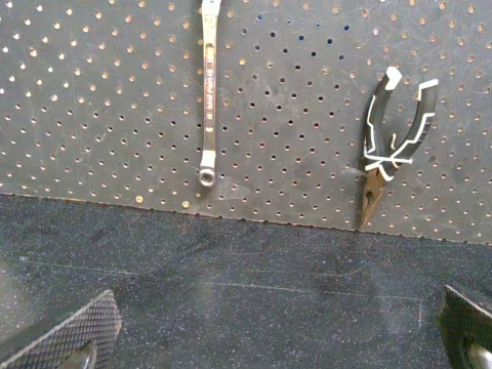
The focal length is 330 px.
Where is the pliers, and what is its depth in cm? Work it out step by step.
Location: (384, 157)
Opposite edges: (364, 140), (411, 159)
Span in pixels = √((411 − 364)² + (159 − 140)²) = 51 px
True span ≈ 4.9 cm
Distance = focal length × true span / span in pixels = 330 × 4.9 / 51 = 31.7 cm
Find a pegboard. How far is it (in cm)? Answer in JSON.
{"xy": [75, 76], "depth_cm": 31.7}
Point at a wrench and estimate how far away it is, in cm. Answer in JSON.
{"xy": [209, 177], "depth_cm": 35.2}
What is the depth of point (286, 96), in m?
0.322
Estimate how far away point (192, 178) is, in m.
0.363
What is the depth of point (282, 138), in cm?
34.0
